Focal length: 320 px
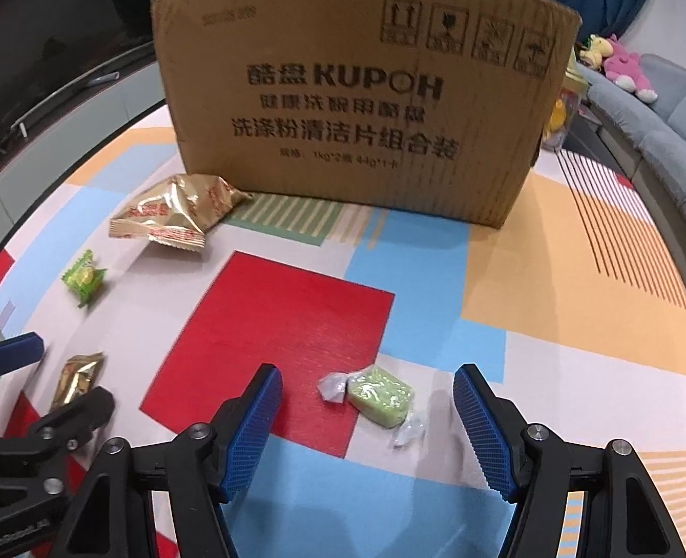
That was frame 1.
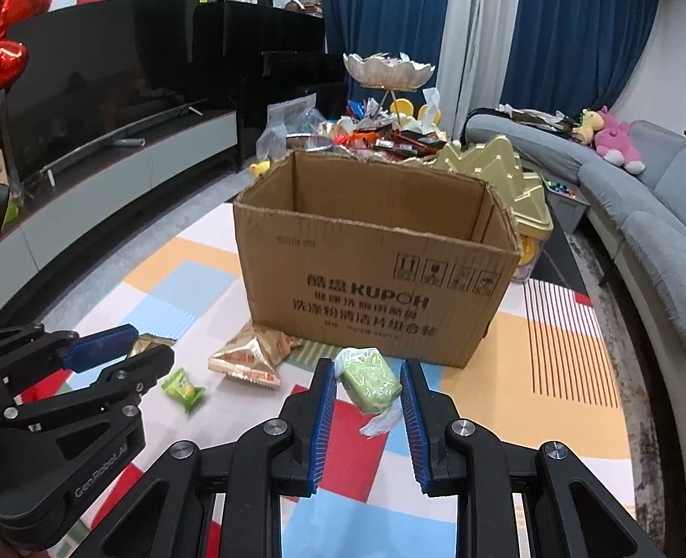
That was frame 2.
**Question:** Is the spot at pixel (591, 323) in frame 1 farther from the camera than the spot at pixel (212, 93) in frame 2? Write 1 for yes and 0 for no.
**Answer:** 0

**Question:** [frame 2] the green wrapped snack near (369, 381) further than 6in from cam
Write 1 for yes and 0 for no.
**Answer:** 0

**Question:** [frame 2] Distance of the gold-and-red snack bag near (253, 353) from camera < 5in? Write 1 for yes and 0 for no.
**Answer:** 0

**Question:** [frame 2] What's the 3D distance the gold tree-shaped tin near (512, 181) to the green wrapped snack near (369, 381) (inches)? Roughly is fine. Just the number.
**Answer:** 15

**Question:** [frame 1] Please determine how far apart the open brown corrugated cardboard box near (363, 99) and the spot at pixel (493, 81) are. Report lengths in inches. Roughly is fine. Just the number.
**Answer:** 3

